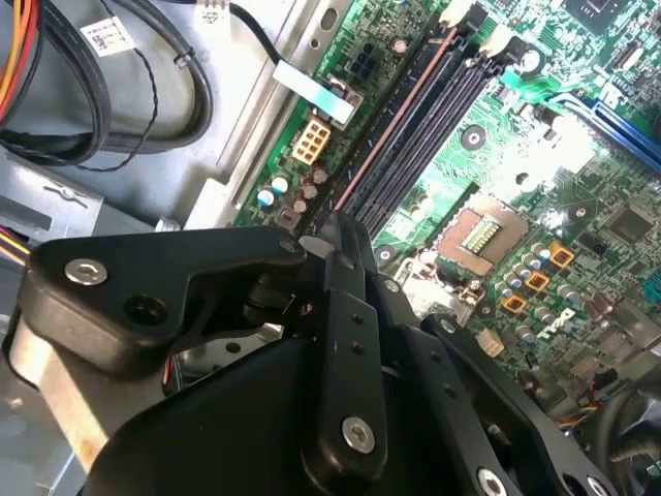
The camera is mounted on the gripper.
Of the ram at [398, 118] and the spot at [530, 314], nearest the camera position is the ram at [398, 118].
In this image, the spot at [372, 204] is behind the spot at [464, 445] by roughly 13.7 cm.
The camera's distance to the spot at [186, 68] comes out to 19.2 cm.
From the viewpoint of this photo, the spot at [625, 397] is 20.9 cm away.
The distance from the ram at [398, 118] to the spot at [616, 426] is 19.1 cm.
